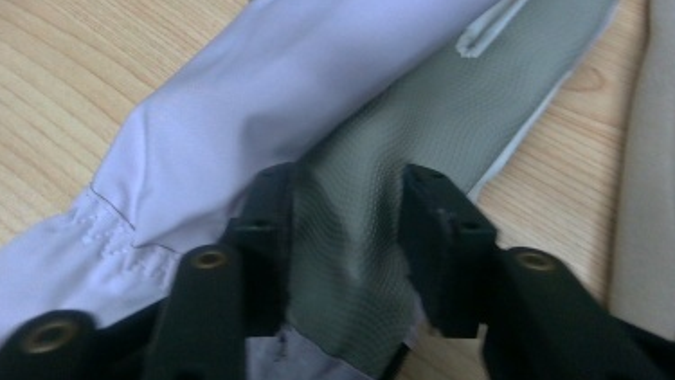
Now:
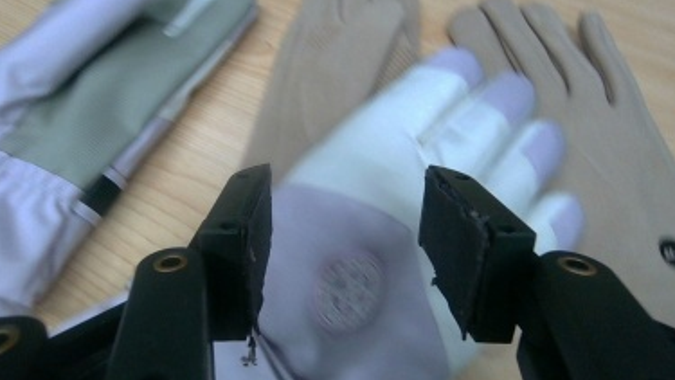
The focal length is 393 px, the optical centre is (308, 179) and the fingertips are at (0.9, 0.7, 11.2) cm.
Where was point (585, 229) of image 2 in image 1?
out of view
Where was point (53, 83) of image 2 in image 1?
[310, 148]
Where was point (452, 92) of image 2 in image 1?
out of view
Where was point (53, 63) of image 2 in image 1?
[323, 116]
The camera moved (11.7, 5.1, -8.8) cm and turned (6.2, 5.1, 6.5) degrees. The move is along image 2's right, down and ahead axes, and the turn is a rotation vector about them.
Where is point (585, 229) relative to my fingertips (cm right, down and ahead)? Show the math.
Match in image 1: out of view, so can't triangulate
Depth by eye ≈ 18.3 cm
Right of the camera = (x - centre x) · depth / focal length = (585 - 308) · 18.3 / 393 = 12.9 cm
Down from the camera = (y - centre y) · depth / focal length = (229 - 179) · 18.3 / 393 = 2.3 cm
From the fingertips = (right, down, depth) - fingertips = (12.9, 2.3, 18.3) - (0.9, 0.7, 11.2) = (12.0, 1.6, 7.1) cm
Between the fingers? no
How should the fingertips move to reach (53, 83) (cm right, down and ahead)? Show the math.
Match in image 1: (310, 148)
Lens distortion: small
With the camera's turn undone = (310, 148) rotated by (-6.2, -5.1, -6.5) degrees = (274, 192)
Parallax in x = 274 - 53 = 221 px
Pixels from centre = 274 - 308 = -34 px
Depth = (focal length · move right - pixels from centre · move ahead) / parallax = (393 · 11.7 - (-34) · (-8.8)) / 221 = (4598.1 - 299.2) / 221 = 4298.9 / 221 = 19.5 cm
Right of the camera ≈ -12.8 cm
Down from the camera ≈ -4.8 cm
From the fingertips = (right, down, depth) - fingertips = (-12.8, -4.8, 19.5) - (0.9, 0.7, 11.2) = (-13.7, -5.5, 8.3) cm
Between the fingers? no
